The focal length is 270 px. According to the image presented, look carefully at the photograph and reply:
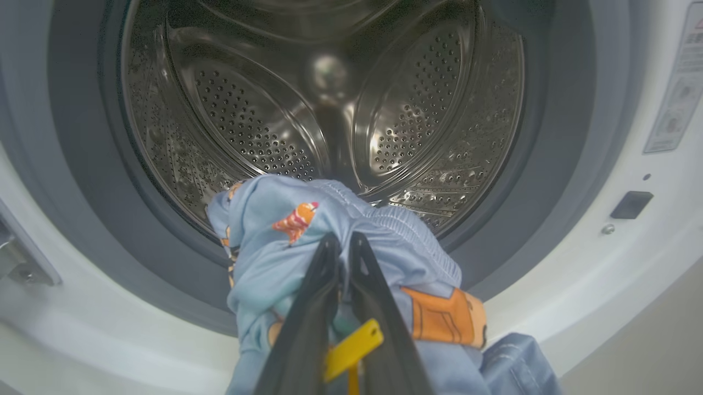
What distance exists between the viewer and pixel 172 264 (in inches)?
7.21

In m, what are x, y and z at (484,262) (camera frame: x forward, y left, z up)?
(0.246, -0.125, -0.065)

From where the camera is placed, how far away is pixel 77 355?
0.147 meters

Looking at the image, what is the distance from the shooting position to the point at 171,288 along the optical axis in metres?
0.171

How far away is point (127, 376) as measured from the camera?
0.544 feet

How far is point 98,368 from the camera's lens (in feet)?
0.513

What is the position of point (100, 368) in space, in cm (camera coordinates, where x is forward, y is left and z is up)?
(15.6, 15.7, -11.0)

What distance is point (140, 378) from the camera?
0.170 m

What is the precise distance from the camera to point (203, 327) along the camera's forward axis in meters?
0.180

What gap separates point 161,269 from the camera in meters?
0.171

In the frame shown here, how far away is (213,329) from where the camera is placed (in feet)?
0.607
